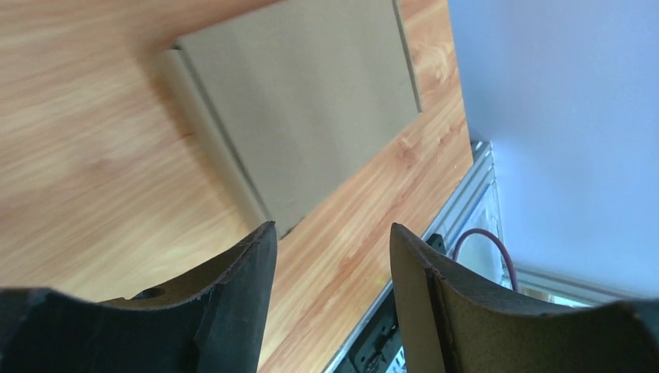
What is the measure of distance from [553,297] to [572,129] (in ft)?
1.130

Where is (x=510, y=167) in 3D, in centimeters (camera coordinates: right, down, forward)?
(29.1, -3.7, 55.8)

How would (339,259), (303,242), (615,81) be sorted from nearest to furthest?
1. (303,242)
2. (339,259)
3. (615,81)

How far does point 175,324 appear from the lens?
0.174 feet

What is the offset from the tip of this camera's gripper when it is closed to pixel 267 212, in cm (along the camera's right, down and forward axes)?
(-4.2, -0.3, 6.8)

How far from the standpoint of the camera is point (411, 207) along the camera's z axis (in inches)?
15.86

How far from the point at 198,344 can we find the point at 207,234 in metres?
0.168

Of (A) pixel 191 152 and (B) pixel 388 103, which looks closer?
(A) pixel 191 152

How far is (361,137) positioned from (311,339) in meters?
0.186

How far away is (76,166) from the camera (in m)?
0.166

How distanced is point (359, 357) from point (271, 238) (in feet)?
0.897

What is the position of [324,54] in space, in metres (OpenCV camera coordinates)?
(-0.008, -0.096, 0.236)

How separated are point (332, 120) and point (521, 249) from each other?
0.566m

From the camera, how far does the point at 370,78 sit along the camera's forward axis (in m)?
0.275

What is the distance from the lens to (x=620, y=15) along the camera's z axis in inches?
14.23

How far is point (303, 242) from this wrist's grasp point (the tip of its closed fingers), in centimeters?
13.9

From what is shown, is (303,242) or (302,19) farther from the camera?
(303,242)

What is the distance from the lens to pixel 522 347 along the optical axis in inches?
1.87

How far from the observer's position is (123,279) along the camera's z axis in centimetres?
18.7

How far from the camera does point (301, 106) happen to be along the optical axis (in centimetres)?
22.8

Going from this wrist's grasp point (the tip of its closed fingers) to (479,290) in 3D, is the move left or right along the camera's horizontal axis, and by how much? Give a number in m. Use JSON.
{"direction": "right", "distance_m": 0.035}

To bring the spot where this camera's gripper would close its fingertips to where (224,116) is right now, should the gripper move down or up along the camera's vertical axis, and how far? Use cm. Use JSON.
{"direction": "up", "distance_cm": 5.8}

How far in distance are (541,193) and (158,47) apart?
57.7 centimetres

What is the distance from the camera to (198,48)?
174 millimetres

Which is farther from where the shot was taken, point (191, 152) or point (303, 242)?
point (303, 242)

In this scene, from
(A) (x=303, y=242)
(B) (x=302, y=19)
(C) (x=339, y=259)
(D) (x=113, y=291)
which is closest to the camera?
(D) (x=113, y=291)

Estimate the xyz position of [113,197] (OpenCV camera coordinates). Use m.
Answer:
(-0.120, 0.004, 0.180)
